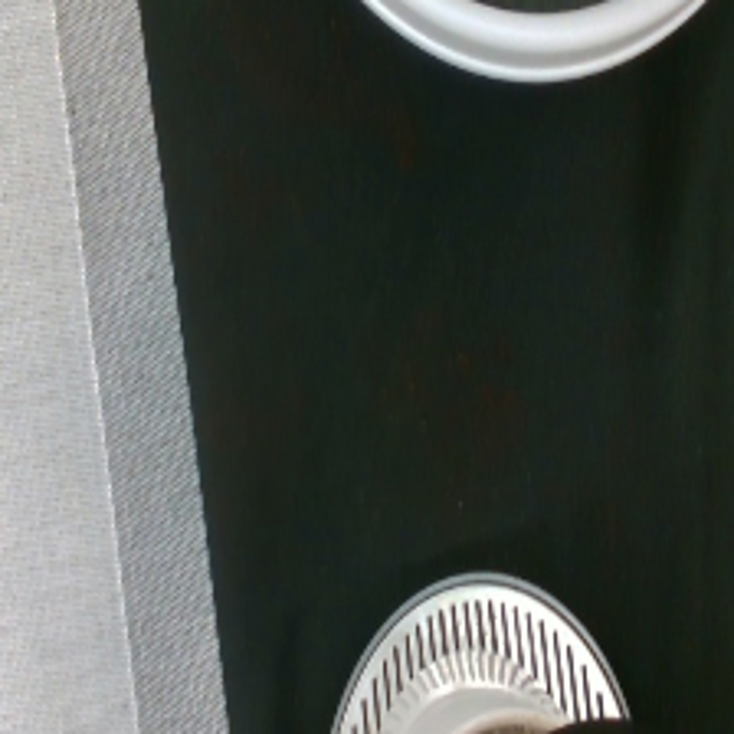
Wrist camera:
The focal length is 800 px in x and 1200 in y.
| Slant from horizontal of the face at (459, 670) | 69 deg |
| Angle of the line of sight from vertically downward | 6 deg |
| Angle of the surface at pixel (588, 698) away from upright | 87 deg |
